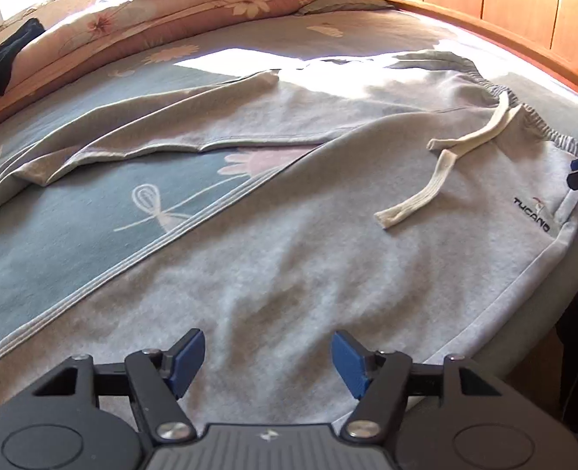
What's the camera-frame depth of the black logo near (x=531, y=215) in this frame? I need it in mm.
261 mm or so.

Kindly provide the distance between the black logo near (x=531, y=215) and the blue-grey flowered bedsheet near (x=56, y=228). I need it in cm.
Approximately 51.2 cm.

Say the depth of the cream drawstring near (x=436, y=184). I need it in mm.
284 mm.

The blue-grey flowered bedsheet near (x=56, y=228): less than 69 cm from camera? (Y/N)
Y

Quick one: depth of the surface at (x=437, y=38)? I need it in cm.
Close to 71.1 cm.

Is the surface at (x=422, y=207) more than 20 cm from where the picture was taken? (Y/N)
Y

